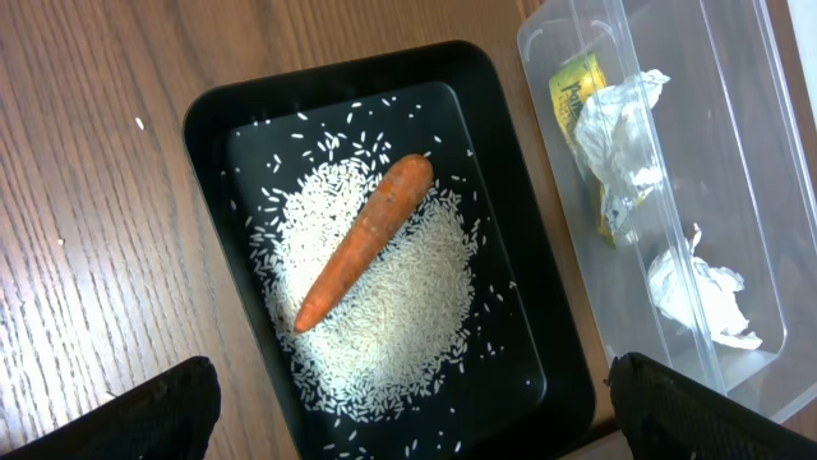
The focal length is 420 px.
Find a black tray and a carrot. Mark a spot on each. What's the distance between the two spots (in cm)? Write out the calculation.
Black tray: at (515, 415), depth ≈ 30.1 cm
Carrot: at (396, 198), depth ≈ 25.0 cm
Gap in the image plane ≈ 17.6 cm
Depth gap = 30.1 − 25.0 = 5.1 cm
Distance = √(gap in the image plane² + depth gap²) = √(17.6² + 5.1²) = 18.3 cm
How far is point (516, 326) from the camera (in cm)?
30.5
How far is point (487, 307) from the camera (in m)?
0.30
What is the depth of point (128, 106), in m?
0.23
